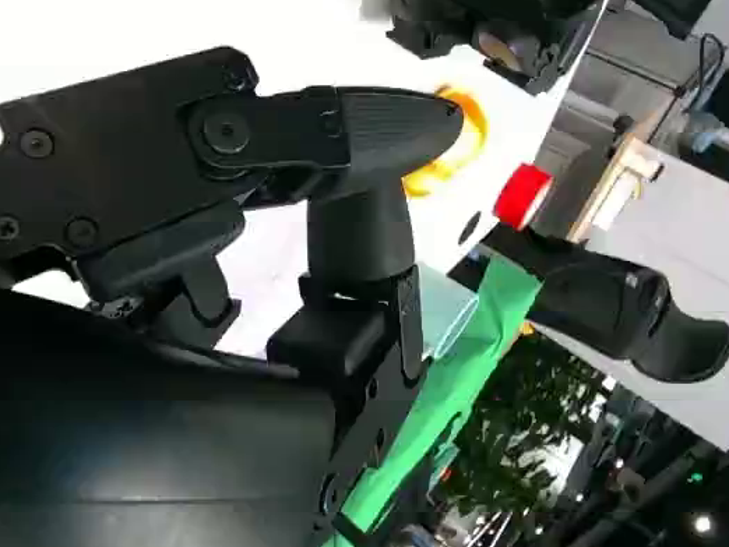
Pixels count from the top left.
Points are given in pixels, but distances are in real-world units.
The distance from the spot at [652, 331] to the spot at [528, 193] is 37.3 in.
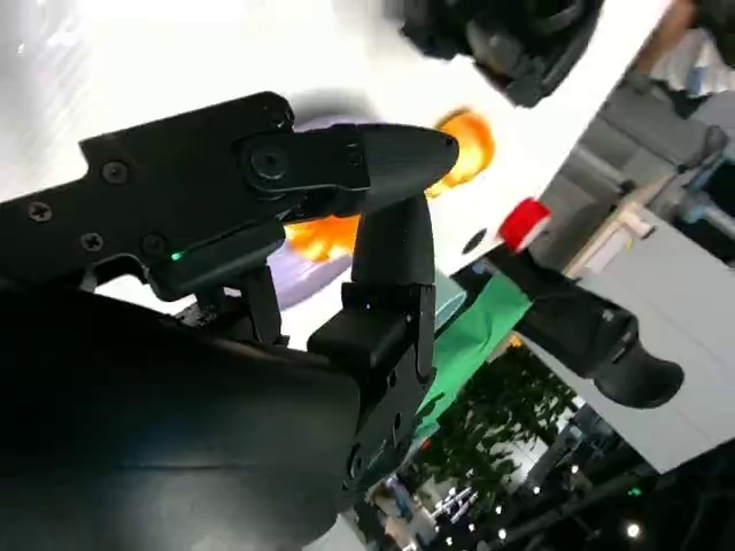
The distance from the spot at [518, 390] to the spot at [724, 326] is 78.8 in.
